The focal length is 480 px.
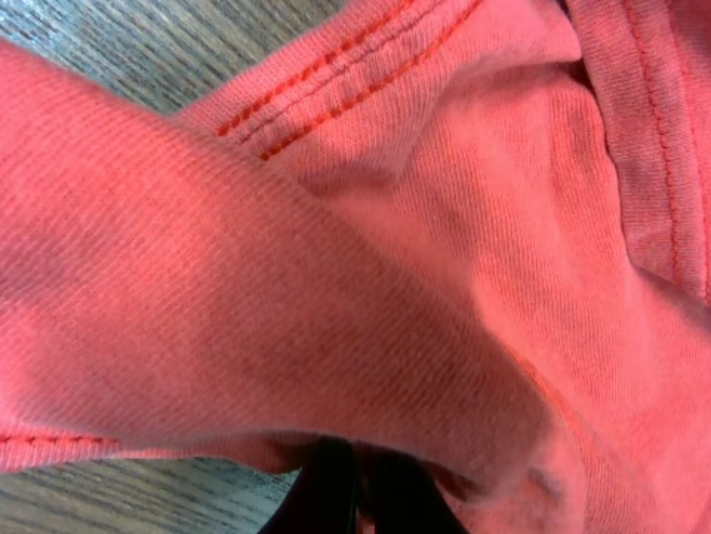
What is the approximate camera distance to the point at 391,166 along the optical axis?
90 millimetres

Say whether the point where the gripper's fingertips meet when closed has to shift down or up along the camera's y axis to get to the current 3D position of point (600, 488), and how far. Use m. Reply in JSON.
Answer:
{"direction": "down", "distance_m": 0.022}

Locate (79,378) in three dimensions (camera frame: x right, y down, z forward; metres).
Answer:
(-0.043, 0.017, 0.076)

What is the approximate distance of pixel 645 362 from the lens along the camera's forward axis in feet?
0.382

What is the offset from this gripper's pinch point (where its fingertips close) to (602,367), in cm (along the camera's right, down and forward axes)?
(5.6, -1.0, 1.5)

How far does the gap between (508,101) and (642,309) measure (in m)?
0.060

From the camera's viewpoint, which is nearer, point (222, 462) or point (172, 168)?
point (172, 168)

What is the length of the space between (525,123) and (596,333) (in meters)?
0.050

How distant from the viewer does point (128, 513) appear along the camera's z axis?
0.307ft

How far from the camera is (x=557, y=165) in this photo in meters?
0.104

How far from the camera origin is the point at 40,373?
7.5 cm

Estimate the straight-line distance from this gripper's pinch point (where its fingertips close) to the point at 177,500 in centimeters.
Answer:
4.0

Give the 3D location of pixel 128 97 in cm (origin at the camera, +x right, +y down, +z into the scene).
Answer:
(-3.8, -2.8, 8.1)

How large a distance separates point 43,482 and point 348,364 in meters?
0.060

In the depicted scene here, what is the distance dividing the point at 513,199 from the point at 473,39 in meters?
0.032

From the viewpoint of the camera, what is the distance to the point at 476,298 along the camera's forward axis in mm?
99

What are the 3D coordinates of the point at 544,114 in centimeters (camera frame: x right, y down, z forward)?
(4.1, -3.3, 10.2)

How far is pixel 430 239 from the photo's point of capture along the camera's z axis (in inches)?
3.77

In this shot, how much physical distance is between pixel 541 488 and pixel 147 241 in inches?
3.99

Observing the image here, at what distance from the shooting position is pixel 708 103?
0.330 ft

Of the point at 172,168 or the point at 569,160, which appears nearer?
the point at 172,168

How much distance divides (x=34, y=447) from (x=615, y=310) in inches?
4.66

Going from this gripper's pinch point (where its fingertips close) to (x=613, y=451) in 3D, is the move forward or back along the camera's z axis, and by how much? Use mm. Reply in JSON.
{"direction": "forward", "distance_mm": 22}

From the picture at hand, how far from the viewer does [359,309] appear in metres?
0.081

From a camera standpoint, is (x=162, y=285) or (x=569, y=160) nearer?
(x=162, y=285)
